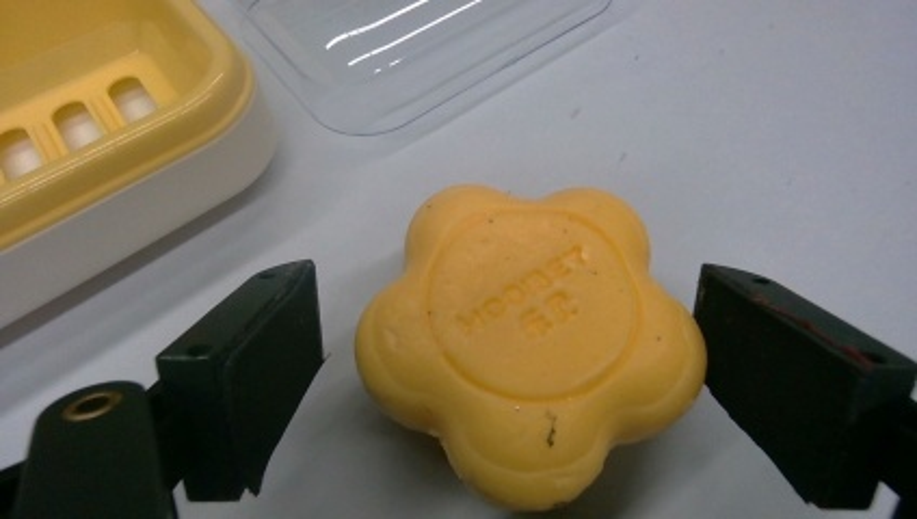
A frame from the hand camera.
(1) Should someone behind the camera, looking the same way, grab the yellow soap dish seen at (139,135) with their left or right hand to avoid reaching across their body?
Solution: left
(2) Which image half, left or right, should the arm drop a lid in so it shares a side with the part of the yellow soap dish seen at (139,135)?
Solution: left
